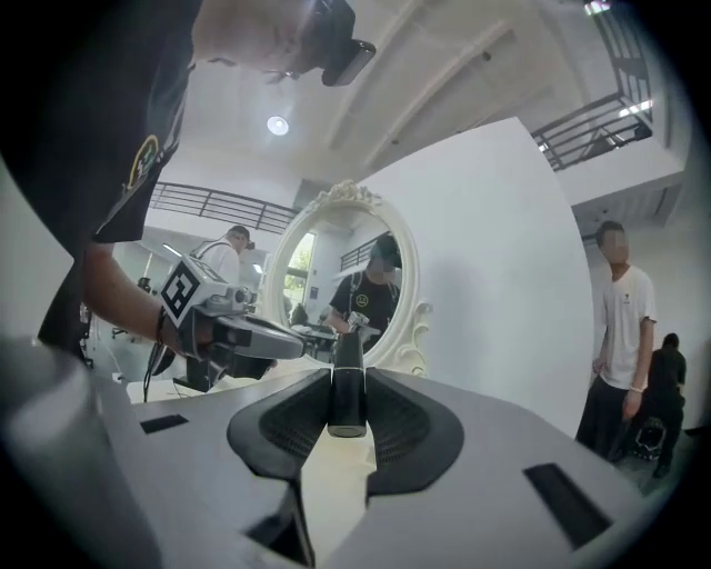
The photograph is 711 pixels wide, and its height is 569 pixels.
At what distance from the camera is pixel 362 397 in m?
0.097

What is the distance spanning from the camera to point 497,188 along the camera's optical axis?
0.473m

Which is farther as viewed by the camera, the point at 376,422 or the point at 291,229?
the point at 291,229

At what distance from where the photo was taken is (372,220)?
1.889 ft

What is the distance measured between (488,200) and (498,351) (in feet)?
1.771

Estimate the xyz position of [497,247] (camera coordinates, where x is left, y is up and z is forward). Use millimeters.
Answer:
(-485, 122, 457)

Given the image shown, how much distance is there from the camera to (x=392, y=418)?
0.230 feet

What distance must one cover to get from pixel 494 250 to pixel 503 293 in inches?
5.94

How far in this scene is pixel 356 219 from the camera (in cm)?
60.3

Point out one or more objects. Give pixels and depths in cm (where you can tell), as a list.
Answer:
- tube [347,389]: 9.8 cm
- white shirt [622,332]

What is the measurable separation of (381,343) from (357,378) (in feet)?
1.192

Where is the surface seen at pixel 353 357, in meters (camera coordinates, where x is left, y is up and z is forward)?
(0.000, -0.053, 0.115)

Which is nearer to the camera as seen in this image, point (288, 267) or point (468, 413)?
point (468, 413)

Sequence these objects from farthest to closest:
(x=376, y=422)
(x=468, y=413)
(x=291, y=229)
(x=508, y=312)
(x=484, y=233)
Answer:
(x=291, y=229)
(x=484, y=233)
(x=508, y=312)
(x=376, y=422)
(x=468, y=413)

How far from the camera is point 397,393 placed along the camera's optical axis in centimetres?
7.1

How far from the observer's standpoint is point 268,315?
0.589 meters

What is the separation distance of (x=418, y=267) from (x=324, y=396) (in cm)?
45.1

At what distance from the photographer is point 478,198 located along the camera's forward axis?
53.5cm
